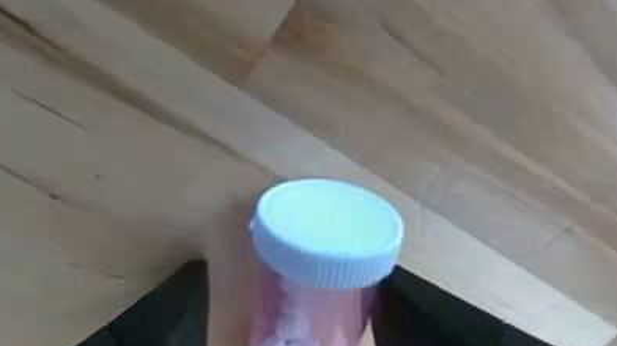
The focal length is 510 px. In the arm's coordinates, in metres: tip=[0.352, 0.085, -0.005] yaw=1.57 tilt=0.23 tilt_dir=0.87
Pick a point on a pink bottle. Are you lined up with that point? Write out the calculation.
Pink bottle: at (304, 323)
Where the gripper would land: (298, 281)
Offset right in the picture: about -0.004 m
Offset up in the picture: about 0.006 m, ignoring height (the point only appears below the landing spot because of the viewpoint)
Picture right, in the arm's axes = (cos(yaw), sin(yaw)) = (cos(1.57), sin(1.57)) = (0.001, 1.000)
Picture up, in the arm's axes = (-sin(yaw), cos(yaw)) = (-1.000, 0.001)
Move = offset right * picture right + offset up * picture up = -0.004 * (0.001, 1.000) + 0.006 * (-1.000, 0.001) = (-0.006, -0.004) m
Target = tip + move = (0.352, 0.085) + (-0.006, -0.004) = (0.346, 0.081) m
Distance to move = sqrt((-0.006)^2 + (-0.004)^2) = 0.007 m
Lined up (within 0.02 m)? 0.007 < 0.02, so yes
